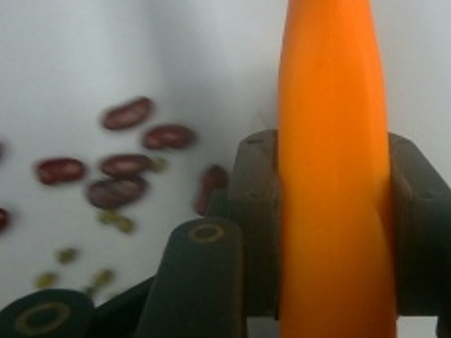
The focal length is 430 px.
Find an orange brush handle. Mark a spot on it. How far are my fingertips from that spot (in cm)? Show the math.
Where the fingertips would meet: pixel (325, 197), depth ≈ 11.2 cm
Orange brush handle: pixel (334, 164), depth ≈ 6.9 cm
Ahead = object depth − fingertip depth = 6.9 − 11.2 = -4.3 cm
Right of the fingertips ≈ -0.2 cm
Down from the fingertips ≈ -0.8 cm
Distance = √(ahead² + right² + down²) = √((-4.3)² + (-0.2)² + (-0.8)²) = 4.4 cm
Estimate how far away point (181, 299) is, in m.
0.055
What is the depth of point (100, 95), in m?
0.132
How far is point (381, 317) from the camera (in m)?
0.067
